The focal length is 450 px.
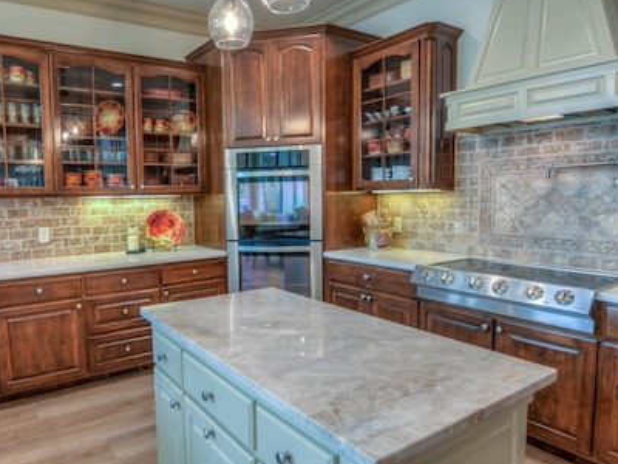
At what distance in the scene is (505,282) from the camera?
2653mm

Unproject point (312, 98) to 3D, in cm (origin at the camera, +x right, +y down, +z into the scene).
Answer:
(1, -104, 358)

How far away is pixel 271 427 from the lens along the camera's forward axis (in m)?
1.20

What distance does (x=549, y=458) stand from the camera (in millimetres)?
2614

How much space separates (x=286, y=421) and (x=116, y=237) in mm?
3122

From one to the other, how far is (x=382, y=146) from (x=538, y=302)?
64.4 inches

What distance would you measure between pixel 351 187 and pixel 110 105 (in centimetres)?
207

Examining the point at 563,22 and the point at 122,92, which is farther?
the point at 122,92

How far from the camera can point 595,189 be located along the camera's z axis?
115 inches

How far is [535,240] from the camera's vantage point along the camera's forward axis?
3.18 m

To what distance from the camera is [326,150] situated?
362 cm

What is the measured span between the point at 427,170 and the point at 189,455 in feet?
8.20

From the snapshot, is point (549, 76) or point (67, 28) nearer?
point (549, 76)

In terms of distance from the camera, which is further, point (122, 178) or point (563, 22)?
point (122, 178)

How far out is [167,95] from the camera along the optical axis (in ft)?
12.3

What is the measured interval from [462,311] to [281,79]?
213cm

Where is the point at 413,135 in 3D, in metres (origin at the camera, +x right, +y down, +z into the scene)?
(0.72, -0.70, 3.43)

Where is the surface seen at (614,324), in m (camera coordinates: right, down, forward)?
(1.38, 0.43, 2.33)

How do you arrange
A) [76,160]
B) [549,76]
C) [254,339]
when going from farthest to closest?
[76,160] → [549,76] → [254,339]

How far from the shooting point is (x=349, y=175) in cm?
380

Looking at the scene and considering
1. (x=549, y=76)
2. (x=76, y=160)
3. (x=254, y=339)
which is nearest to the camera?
(x=254, y=339)

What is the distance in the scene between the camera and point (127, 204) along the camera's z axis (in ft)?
12.5

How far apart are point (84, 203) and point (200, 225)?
106 cm
